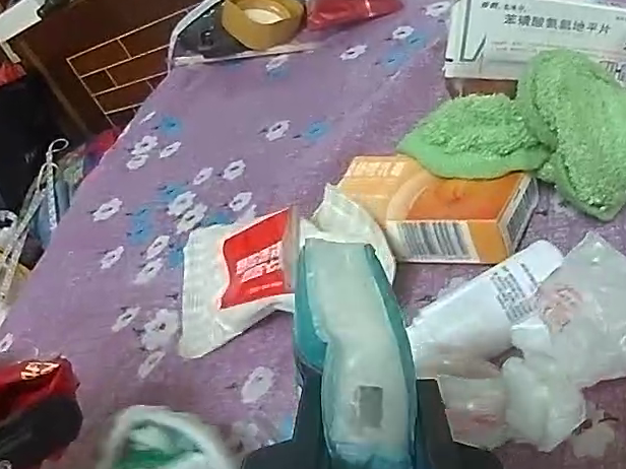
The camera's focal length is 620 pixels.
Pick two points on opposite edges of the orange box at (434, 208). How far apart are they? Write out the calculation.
True size: about 3.9 cm
Edge pixels: (427, 261), (439, 177)
Size in the image = sqrt((439 - 427)^2 + (261 - 177)^2) = 85 px
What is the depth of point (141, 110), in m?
0.596
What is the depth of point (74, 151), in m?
1.214
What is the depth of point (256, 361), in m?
0.285
